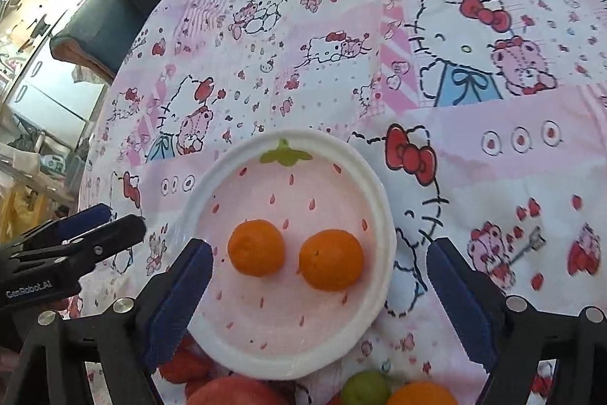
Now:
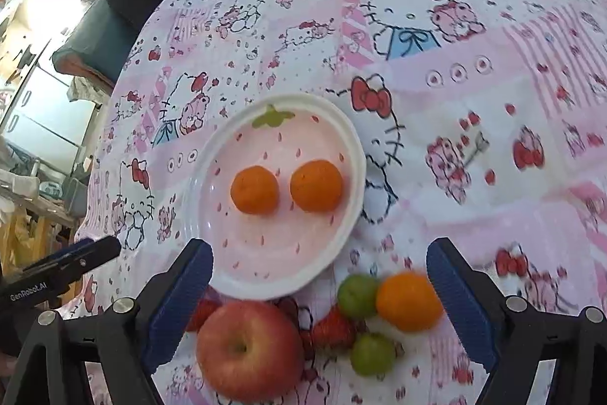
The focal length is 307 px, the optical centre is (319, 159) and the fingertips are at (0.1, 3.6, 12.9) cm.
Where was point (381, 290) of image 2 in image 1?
[392, 400]
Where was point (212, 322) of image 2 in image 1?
[201, 398]
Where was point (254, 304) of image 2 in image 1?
[247, 384]
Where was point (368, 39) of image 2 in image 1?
[413, 73]
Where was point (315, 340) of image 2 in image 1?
out of view
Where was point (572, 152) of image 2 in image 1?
out of view
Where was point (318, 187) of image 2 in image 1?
[334, 267]
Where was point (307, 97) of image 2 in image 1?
[329, 140]
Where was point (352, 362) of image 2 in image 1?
out of view
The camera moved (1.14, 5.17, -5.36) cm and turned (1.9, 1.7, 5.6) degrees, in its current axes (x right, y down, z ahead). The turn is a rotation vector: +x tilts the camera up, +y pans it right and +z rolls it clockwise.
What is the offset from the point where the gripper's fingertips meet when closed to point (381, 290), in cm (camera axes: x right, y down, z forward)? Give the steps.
Match in image 1: (392, 400)
Lens distortion: too large to triangulate
Depth by eye: about 17.5 cm
Right of the camera: about 3.9 cm
Down from the camera: about 8.1 cm
Offset = (right, down, depth) - fingertips = (3.9, 8.1, 17.5) - (0.1, 3.6, 12.9) = (3.8, 4.5, 4.6) cm
Between the fingers? no
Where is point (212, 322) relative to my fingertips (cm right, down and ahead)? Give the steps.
Match in image 1: (201, 398)
Lens distortion: too large to triangulate
Depth by eye: about 18.7 cm
Right of the camera: about -7.6 cm
Down from the camera: about 11.6 cm
Offset = (right, down, depth) - fingertips = (-7.6, 11.6, 18.7) - (0.1, 3.6, 12.9) = (-7.7, 8.0, 5.8) cm
Between the fingers? no
